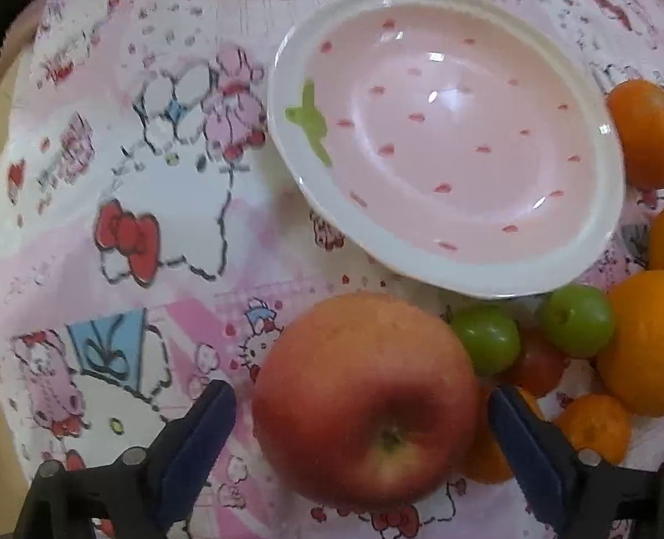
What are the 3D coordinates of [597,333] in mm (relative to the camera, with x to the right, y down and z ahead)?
(106, 24, 105)

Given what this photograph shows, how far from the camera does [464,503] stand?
0.404 feet

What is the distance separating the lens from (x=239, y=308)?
0.14 metres

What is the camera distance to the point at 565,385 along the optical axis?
0.13 meters

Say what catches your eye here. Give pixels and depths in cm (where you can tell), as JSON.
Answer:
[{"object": "glazed plate", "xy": [447, 137], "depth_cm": 15.7}, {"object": "apple", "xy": [367, 400]}]

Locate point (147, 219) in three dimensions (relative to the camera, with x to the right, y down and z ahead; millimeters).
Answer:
(-86, -24, 141)

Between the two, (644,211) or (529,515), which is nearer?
(529,515)

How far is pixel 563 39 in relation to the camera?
16.9 cm

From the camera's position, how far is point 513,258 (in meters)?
0.13

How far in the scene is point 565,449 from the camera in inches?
2.43

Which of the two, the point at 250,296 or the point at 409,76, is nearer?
the point at 250,296

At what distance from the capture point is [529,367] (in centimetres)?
11.9

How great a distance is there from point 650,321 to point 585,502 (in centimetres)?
10.2

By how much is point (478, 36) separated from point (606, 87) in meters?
0.12

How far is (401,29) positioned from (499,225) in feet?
0.41

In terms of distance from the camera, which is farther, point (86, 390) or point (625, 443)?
point (86, 390)

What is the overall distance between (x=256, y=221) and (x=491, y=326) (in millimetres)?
103

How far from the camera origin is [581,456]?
0.06m
